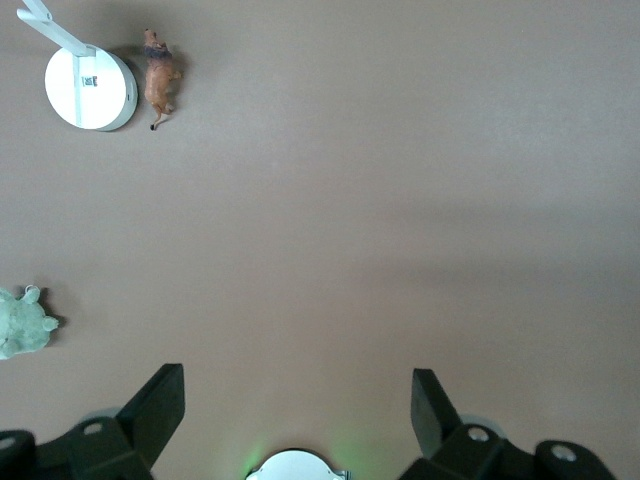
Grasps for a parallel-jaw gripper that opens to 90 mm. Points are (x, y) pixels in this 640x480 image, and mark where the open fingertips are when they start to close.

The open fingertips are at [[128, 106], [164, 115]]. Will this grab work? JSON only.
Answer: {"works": false, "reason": "slips"}

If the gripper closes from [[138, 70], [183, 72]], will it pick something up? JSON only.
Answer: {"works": true}

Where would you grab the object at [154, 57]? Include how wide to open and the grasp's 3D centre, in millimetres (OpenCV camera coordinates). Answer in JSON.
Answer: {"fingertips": [[147, 104], [175, 46]], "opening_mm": 90, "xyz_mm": [-228, -237, 541]}

